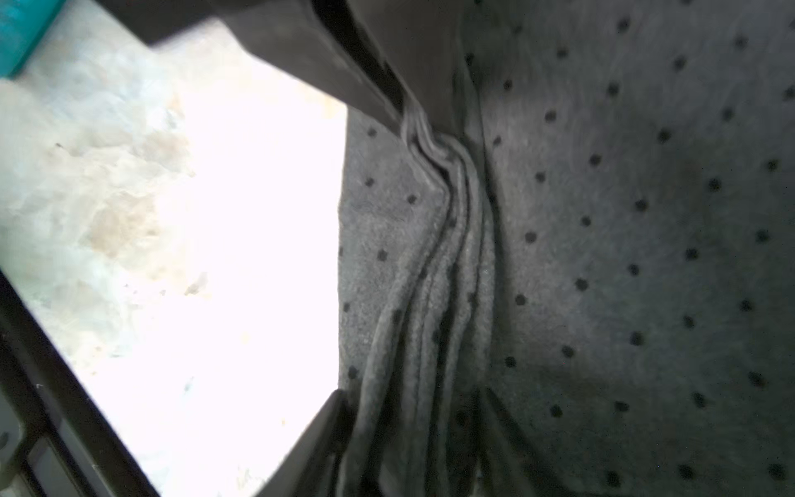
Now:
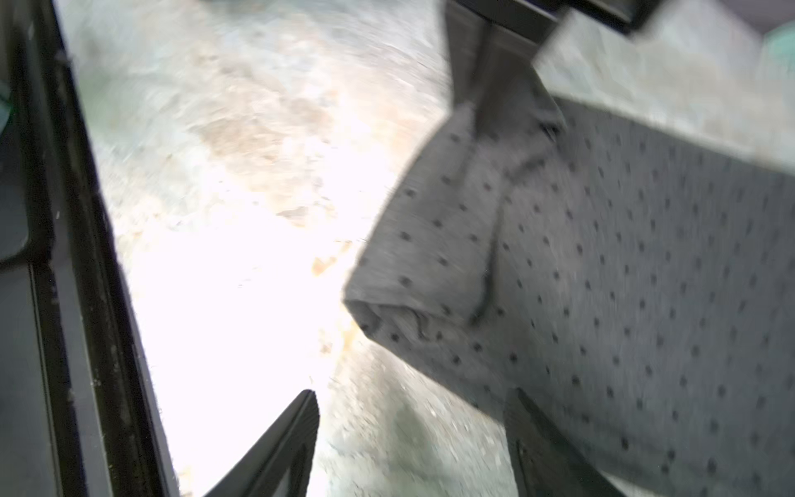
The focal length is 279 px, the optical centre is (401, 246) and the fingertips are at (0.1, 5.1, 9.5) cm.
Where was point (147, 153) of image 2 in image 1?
[63, 290]
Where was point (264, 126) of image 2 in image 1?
[132, 196]
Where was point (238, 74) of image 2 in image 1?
[85, 147]
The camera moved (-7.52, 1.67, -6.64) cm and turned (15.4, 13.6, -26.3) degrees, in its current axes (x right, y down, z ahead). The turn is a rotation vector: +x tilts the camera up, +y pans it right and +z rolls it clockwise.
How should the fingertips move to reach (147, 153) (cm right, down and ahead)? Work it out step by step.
In image 1: (63, 290)
Lens distortion: small
Corrected for the turn = (63, 290) rotated by (-15.4, -13.6, 26.3) degrees = (-166, 155)
Shift in x = -166 - 147 = -313 px
Pixels from centre = -166 - 401 = -567 px
Depth = (focal length · move right - pixels from centre · move ahead) / shift = (279 · (-7.52) - (-567) · (-6.64)) / (-313) = (-2098.08 - 3764.88) / (-313) = -5862.96 / (-313) = 18.7 cm
Right of the camera ≈ -17.2 cm
Down from the camera ≈ -5.9 cm
Offset = (right, down, depth) - fingertips = (-17.2, -5.9, 18.7) - (0.1, 5.1, 9.5) = (-17.3, -11.0, 9.2) cm
Would closing now pinch that exact spot? no
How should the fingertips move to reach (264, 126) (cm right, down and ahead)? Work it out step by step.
In image 1: (132, 196)
Lens distortion: small
Corrected for the turn = (132, 196) rotated by (-15.4, -13.6, 26.3) degrees = (49, 112)
Shift in x = 49 - 264 = -215 px
Pixels from centre = 49 - 401 = -352 px
Depth = (focal length · move right - pixels from centre · move ahead) / shift = (279 · (-7.52) - (-352) · (-6.64)) / (-215) = (-2098.08 - 2337.28) / (-215) = -4435.36 / (-215) = 20.6 cm
Right of the camera ≈ -10.2 cm
Down from the camera ≈ -8.3 cm
Offset = (right, down, depth) - fingertips = (-10.2, -8.3, 20.6) - (0.1, 5.1, 9.5) = (-10.3, -13.4, 11.1) cm
Would closing now pinch that exact spot? no
